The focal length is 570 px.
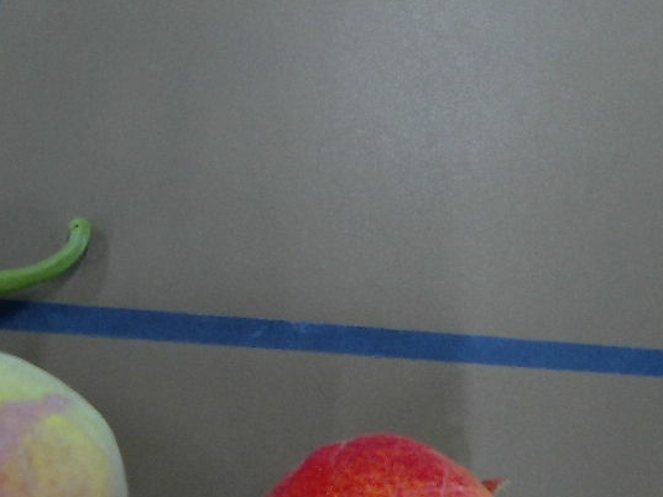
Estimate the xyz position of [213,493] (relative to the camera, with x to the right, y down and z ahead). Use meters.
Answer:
(-0.038, 0.079, 0.184)

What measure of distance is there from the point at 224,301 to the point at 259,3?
11.6cm

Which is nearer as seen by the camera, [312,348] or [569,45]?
[312,348]

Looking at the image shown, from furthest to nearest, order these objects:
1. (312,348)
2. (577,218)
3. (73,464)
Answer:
(577,218)
(312,348)
(73,464)

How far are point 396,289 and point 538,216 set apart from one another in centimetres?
6.2

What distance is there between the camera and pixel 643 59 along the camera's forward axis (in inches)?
9.28

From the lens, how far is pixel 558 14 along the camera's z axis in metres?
0.236

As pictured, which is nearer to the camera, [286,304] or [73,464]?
[73,464]

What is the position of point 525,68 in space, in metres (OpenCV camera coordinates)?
(0.077, -0.072, 0.229)

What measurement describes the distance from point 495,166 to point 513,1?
0.238ft

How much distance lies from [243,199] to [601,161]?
13.9 centimetres

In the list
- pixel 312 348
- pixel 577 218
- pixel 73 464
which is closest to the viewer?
pixel 73 464

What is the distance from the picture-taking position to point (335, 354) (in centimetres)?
19.7

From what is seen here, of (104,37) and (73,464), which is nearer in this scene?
(73,464)

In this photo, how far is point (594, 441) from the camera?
0.659 ft

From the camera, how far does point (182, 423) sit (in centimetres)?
18.7

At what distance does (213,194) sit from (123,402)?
0.076 m

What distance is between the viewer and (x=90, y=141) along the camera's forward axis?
203 mm

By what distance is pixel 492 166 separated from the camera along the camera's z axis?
0.218m

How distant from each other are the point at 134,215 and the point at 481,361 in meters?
0.132

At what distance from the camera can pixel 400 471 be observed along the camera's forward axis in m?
0.140

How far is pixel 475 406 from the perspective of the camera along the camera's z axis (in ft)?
0.652

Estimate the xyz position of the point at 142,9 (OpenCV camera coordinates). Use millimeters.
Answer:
(-71, -91, 216)
